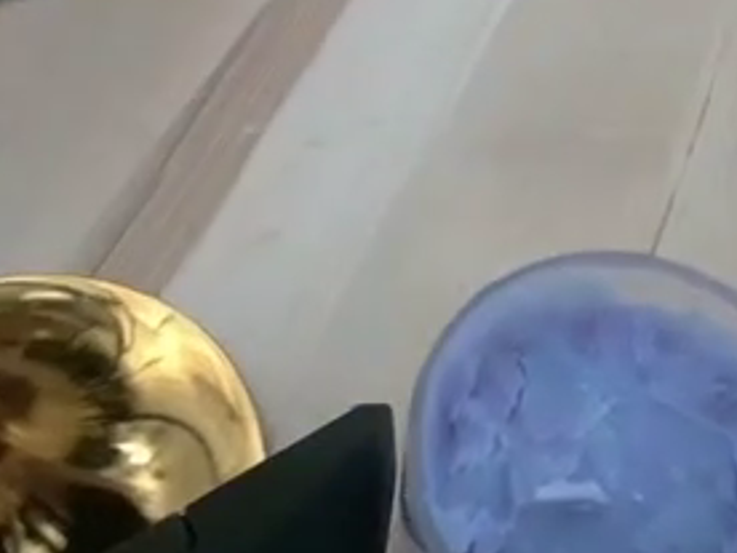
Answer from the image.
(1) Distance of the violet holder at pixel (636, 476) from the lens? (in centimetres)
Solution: Roughly 9.3 cm.
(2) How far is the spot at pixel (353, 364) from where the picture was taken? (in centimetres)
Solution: Its depth is about 13.9 cm.
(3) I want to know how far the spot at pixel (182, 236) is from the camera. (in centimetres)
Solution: Looks like 15.1 cm.
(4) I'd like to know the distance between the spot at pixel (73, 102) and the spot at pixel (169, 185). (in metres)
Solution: Looks like 0.025 m.
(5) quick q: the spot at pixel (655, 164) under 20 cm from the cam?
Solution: yes
